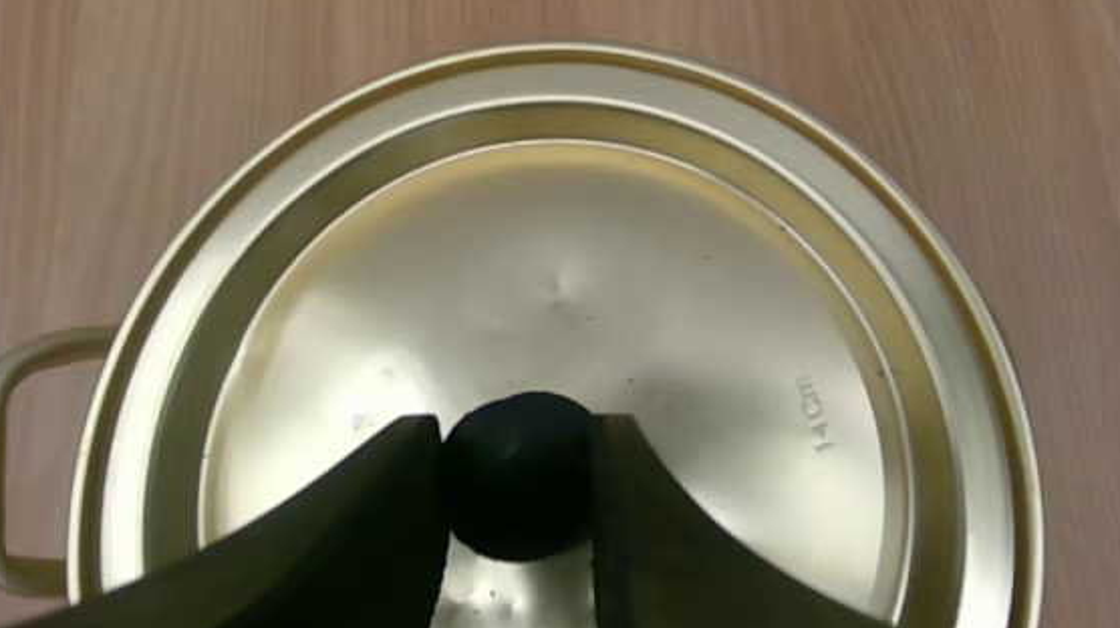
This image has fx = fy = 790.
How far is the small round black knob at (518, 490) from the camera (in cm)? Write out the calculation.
Actual span ≈ 2.5 cm
Edges: (518, 395), (518, 562)
Apparent span = 562 − 395 = 167 px
Distance = focal length × actual span ÷ apparent span = 790 × 2.5 ÷ 167 = 11.8 cm
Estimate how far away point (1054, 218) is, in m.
0.27
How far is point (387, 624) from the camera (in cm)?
9.8
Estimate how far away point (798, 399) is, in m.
0.14
